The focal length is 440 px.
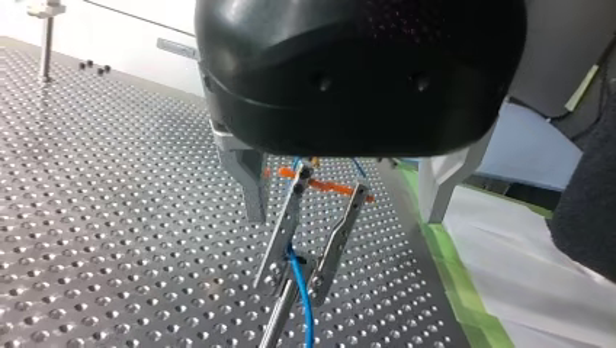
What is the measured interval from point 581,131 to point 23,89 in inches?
48.79

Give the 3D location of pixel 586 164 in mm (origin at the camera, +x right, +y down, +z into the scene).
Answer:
(473, -40, 768)

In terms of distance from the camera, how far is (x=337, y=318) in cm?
35.9

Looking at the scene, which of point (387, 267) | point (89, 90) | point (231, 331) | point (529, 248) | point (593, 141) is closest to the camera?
point (231, 331)

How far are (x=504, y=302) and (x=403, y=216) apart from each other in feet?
0.550

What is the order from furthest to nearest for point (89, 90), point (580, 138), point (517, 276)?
1. point (580, 138)
2. point (89, 90)
3. point (517, 276)

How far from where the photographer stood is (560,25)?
48.40 inches

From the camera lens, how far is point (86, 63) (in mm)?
755

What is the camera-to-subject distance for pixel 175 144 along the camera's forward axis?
57.2 centimetres

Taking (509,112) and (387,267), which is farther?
(509,112)

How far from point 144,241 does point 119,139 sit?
0.207m

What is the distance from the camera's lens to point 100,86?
0.675 meters

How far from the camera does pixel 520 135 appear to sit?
1.102 m

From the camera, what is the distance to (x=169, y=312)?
30.7 cm

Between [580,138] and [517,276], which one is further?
[580,138]

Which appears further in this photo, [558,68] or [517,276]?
[558,68]

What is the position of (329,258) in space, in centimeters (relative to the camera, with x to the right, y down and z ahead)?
(0.7, 3.0, 18.8)

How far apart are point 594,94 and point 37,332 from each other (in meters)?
1.320

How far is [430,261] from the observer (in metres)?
0.504

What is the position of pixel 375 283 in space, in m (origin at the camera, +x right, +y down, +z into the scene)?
(0.060, 0.092, 0.424)

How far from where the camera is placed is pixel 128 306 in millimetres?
302

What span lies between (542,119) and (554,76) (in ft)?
0.415

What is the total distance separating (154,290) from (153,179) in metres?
0.178
